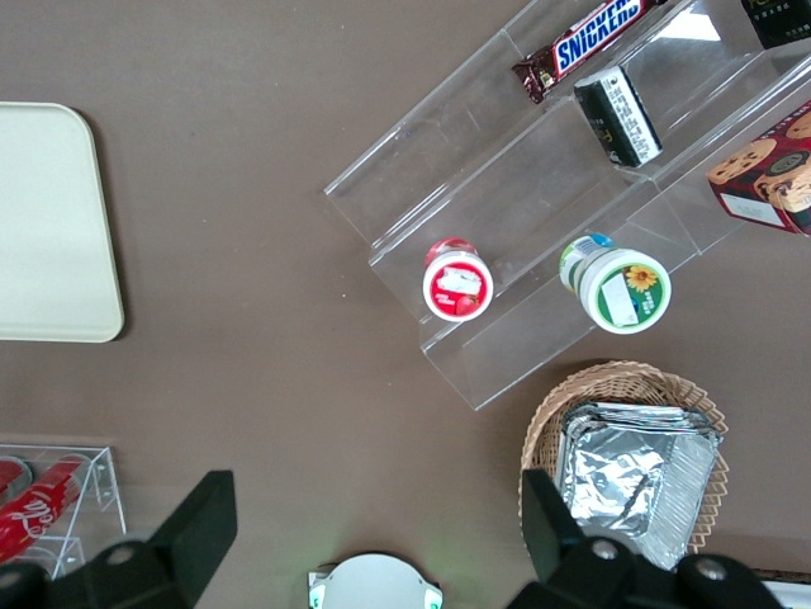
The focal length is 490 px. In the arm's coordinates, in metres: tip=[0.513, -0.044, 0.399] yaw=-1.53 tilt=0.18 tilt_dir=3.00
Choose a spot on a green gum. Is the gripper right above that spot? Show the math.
Green gum: pixel (617, 286)
Where the gripper would land: (413, 257)
Error right in the image ≈ 0.138 m
Error up in the image ≈ 0.011 m (measured parallel to the ground, though from here the point appears below the landing spot)
Image right, in the arm's axes = (cos(yaw), sin(yaw)) = (cos(-1.53), sin(-1.53)) = (0.041, -0.999)
Image up, in the arm's axes = (-sin(yaw), cos(yaw)) = (0.999, 0.041)
Move = error right × image right + error up × image up = 0.138 × (0.041, -0.999) + 0.011 × (0.999, 0.041) = (0.017, -0.137) m
New position = tip + move = (0.513, -0.044) + (0.017, -0.137) = (0.530, -0.181) m
Length of the move = √(0.017² + (-0.137)²) = 0.138 m
Lined up (within 0.02 m)? 0.138 ≥ 0.02, so no
